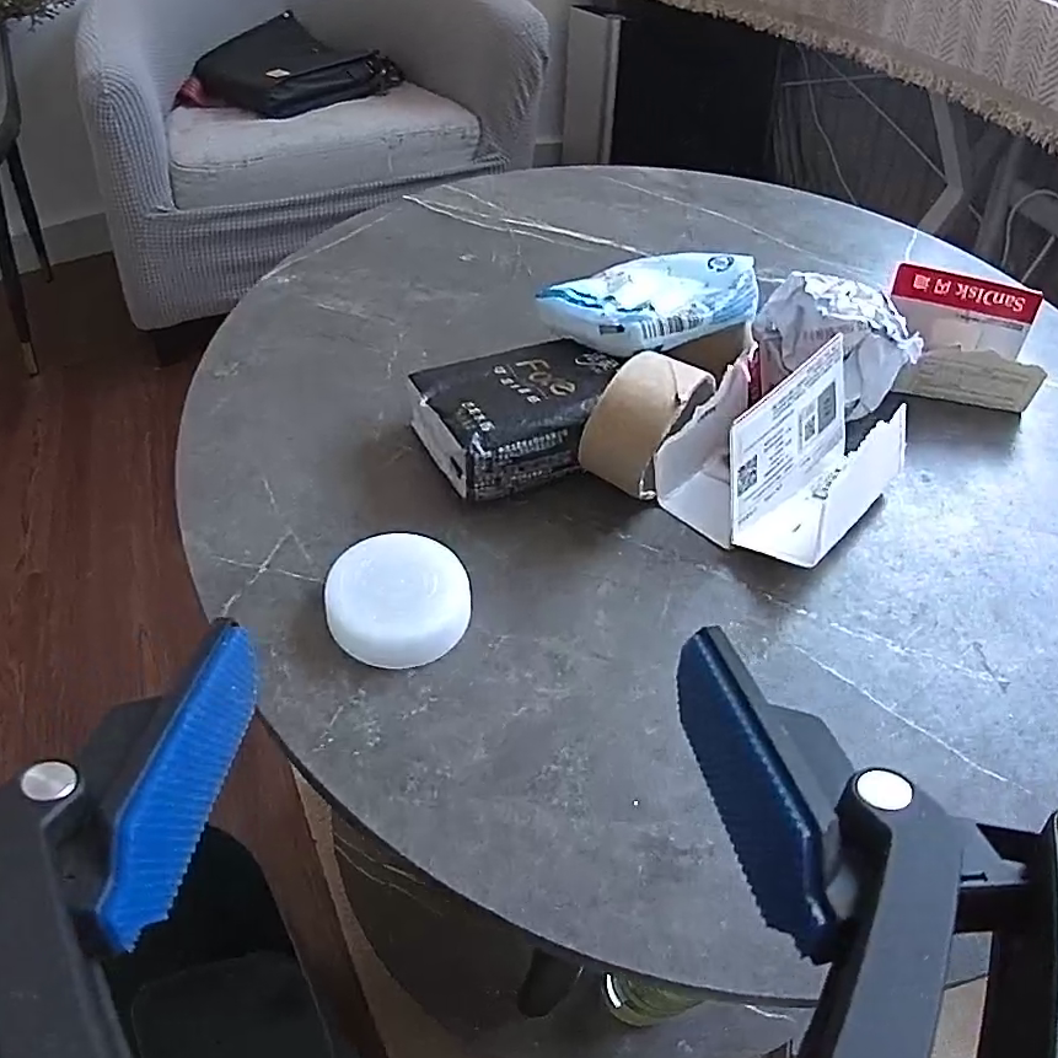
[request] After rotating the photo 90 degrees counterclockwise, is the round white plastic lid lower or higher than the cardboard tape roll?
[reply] Lower
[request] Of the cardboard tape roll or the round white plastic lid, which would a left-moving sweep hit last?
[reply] The round white plastic lid
